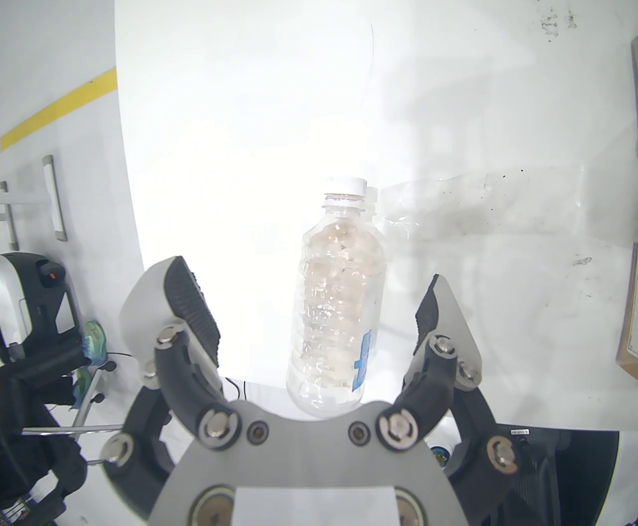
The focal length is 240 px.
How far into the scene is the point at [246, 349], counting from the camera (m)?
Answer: 0.265
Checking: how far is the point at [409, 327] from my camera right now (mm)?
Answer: 208
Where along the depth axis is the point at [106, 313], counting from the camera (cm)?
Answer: 131.0
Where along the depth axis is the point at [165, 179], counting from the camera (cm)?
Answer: 25.5
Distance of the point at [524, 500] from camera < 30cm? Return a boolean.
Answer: false
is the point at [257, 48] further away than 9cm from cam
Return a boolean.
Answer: true
